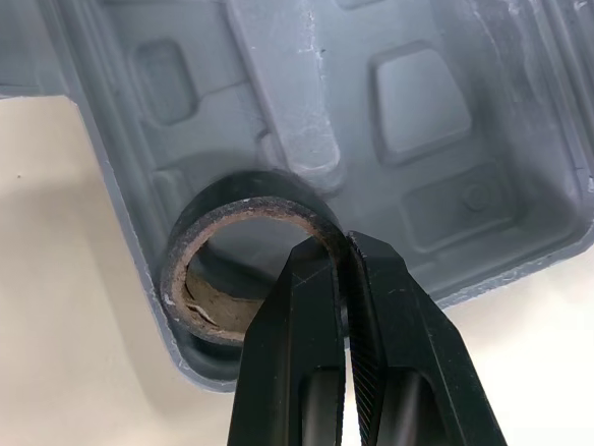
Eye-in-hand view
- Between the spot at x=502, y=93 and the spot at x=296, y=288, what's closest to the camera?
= spot at x=296, y=288
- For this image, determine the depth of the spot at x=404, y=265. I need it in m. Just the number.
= 0.080
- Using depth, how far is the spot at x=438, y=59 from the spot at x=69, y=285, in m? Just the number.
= 0.122
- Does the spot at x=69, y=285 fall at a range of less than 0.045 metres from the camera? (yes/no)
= No
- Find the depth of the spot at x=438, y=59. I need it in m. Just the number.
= 0.115
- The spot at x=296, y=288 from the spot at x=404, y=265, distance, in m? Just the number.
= 0.023
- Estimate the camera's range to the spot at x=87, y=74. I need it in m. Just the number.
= 0.096
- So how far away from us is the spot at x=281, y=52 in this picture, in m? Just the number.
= 0.107
